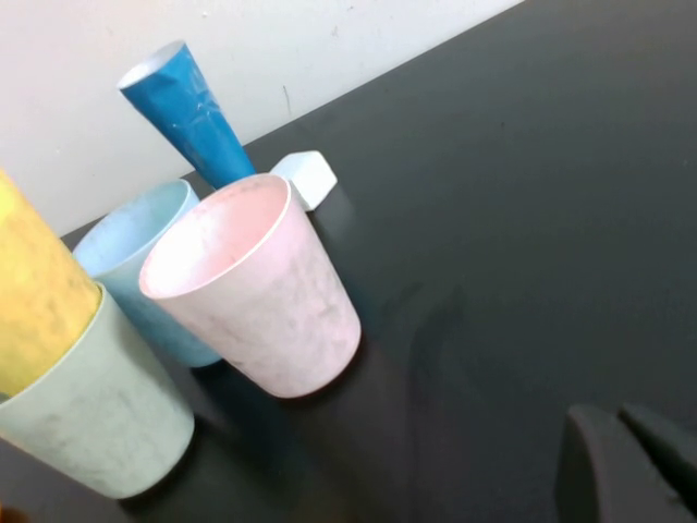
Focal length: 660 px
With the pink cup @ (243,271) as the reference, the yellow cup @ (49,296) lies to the left in the picture.
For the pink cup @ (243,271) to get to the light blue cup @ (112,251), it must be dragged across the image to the left.
